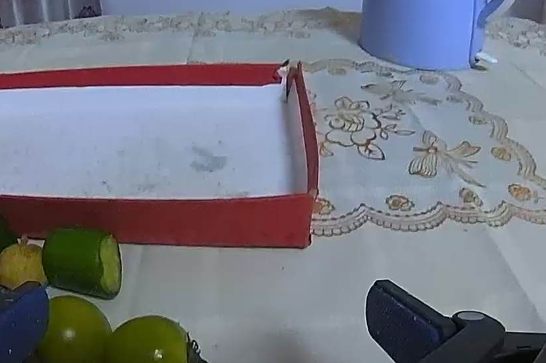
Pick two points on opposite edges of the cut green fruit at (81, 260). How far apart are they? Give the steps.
Real size ~ 4.0 cm
Endpoints: (42, 254), (121, 267)
Apparent size = sqrt((121 - 42)**2 + (267 - 254)**2) = 80 px
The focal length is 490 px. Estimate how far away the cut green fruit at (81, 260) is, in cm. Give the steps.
Distance = focal length * real size / apparent size = 490 * 4.0 / 80 = 24.5 cm
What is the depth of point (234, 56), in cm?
54.1
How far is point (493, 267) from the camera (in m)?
0.238
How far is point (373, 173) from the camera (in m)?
0.327
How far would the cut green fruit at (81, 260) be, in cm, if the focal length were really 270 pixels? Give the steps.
Distance = focal length * real size / apparent size = 270 * 4.0 / 80 = 13.5 cm
